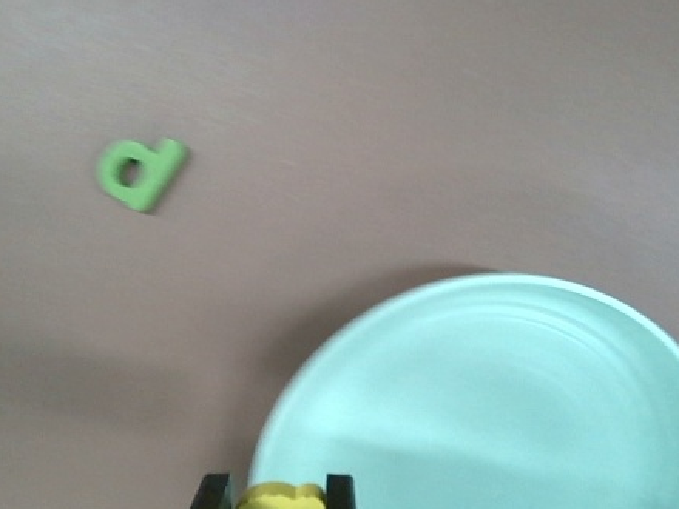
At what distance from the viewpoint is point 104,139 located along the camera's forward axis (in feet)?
0.79

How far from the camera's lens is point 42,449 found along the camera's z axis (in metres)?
0.25

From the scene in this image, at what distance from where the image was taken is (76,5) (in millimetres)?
235

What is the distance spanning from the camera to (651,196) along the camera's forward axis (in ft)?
0.84

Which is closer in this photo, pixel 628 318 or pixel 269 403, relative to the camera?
pixel 628 318

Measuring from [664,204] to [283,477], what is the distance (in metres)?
0.20

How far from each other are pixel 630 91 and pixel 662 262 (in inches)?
2.89

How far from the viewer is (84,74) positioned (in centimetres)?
23.7

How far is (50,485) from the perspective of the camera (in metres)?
0.25

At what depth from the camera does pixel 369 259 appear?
0.827 feet

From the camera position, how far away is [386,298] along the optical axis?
254 millimetres

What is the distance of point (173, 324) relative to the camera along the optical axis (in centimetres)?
25.0

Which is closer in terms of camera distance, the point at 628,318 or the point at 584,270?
the point at 628,318

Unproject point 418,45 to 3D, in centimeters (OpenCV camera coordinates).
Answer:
(3.1, -8.3, 24.4)

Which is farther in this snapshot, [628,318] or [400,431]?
[400,431]

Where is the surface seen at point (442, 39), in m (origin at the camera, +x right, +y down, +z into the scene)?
(0.041, -0.085, 0.245)

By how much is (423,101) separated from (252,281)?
0.10m

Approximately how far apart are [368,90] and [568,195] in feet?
0.31

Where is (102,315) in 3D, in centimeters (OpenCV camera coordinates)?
(-10.0, 2.6, 24.8)

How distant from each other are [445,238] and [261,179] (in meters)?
0.08

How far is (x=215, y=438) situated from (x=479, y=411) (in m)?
0.12
